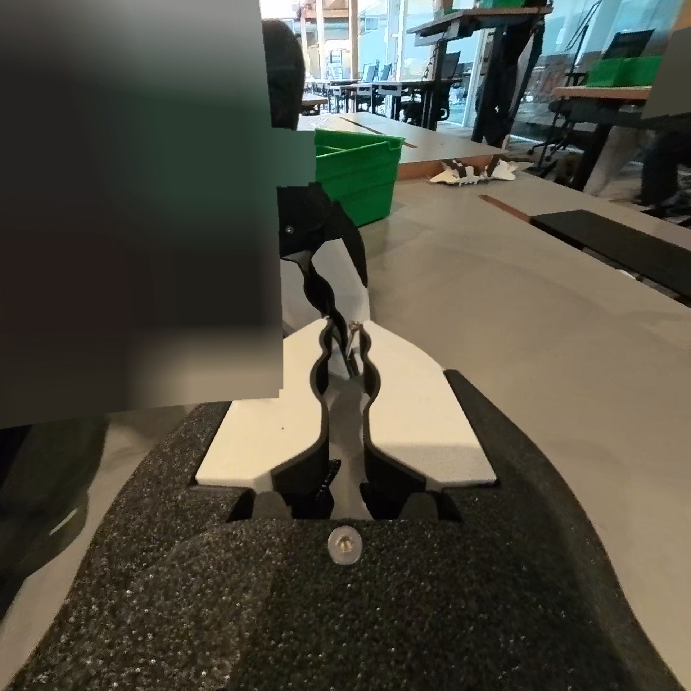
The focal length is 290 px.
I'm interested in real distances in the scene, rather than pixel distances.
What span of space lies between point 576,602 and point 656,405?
228 millimetres

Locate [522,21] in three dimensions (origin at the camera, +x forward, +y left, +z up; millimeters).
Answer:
(2332, -1423, 2607)

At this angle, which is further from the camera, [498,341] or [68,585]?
[498,341]

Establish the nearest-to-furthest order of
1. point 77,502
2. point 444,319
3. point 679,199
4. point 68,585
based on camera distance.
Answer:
point 68,585
point 77,502
point 444,319
point 679,199

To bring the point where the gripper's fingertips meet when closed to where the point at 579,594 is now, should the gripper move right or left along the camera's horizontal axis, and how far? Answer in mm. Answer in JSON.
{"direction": "right", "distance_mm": 37}

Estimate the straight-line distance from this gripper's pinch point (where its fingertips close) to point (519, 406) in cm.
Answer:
14.0

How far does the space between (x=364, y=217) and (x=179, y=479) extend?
434 mm

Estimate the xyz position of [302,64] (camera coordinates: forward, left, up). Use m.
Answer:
(0.132, 0.020, 0.128)

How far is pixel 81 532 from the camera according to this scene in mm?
152

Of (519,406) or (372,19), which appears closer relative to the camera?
(519,406)

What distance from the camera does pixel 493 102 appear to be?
272.0 centimetres

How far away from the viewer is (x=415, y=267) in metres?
0.345

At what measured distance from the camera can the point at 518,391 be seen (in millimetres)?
208

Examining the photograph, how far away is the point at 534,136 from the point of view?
13.862 ft

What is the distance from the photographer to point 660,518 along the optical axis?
146 mm

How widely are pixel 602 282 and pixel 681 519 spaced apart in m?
0.242

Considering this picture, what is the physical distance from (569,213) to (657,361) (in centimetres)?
32.7

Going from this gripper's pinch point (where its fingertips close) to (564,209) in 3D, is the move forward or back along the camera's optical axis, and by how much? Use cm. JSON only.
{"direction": "forward", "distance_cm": 31.6}

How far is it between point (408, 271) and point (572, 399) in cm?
20.2

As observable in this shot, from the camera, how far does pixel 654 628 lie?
11.8cm

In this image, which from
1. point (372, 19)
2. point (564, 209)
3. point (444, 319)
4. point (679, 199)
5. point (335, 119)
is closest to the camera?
point (444, 319)

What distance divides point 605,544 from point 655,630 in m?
0.030

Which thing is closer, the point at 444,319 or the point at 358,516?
the point at 358,516

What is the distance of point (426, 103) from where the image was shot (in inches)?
139.04

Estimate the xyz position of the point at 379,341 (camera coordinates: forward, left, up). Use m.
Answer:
(0.109, -0.013, 0.002)

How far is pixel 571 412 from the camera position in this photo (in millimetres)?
193

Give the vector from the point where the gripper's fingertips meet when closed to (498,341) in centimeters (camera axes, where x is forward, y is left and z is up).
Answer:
(10.3, -12.9, -0.7)
